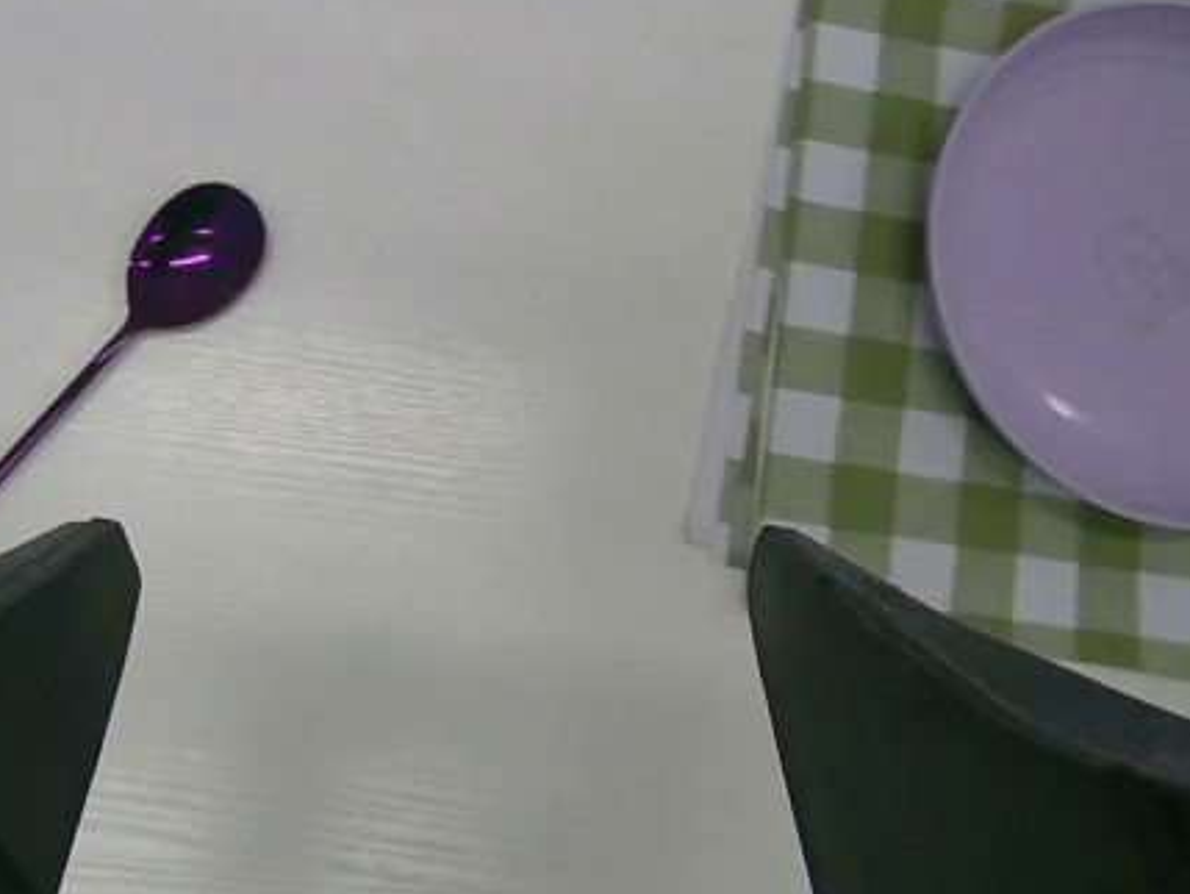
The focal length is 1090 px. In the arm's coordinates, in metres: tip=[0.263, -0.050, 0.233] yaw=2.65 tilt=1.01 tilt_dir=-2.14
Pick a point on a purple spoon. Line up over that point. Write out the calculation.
Purple spoon: pixel (201, 245)
Spot straight below the gripper: (381, 546)
Gap right in the picture ≈ -0.062 m
Gap up in the picture ≈ 0.097 m
Picture right, in the arm's axes = (cos(yaw), sin(yaw)) = (cos(2.65), sin(2.65)) = (-0.882, 0.472)
Picture up, in the arm's axes = (-sin(yaw), cos(yaw)) = (-0.472, -0.882)
Move = gap right * picture right + gap up * picture up = -0.062 * (-0.882, 0.472) + 0.097 * (-0.472, -0.882) = (0.009, -0.115) m
New position = tip + move = (0.263, -0.050) + (0.009, -0.115) = (0.272, -0.165) m
Length of the move = sqrt(0.009^2 + (-0.115)^2) = 0.115 m
Lined up before moving (within 0.02 m)? 0.115 >= 0.02, so no
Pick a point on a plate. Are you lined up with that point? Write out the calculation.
Plate: pixel (1138, 187)
Spot straight below the gripper: (381, 546)
Gap right in the picture ≈ 0.290 m
Gap up in the picture ≈ 0.141 m
Picture right, in the arm's axes = (cos(yaw), sin(yaw)) = (cos(2.65), sin(2.65)) = (-0.882, 0.472)
Picture up, in the arm's axes = (-sin(yaw), cos(yaw)) = (-0.472, -0.882)
Move = gap right * picture right + gap up * picture up = 0.290 * (-0.882, 0.472) + 0.141 * (-0.472, -0.882) = (-0.322, 0.013) m
New position = tip + move = (0.263, -0.050) + (-0.322, 0.013) = (-0.059, -0.037) m
Length of the move = sqrt((-0.322)^2 + 0.013^2) = 0.322 m
Lined up (within 0.02 m)? 0.322 >= 0.02, so no
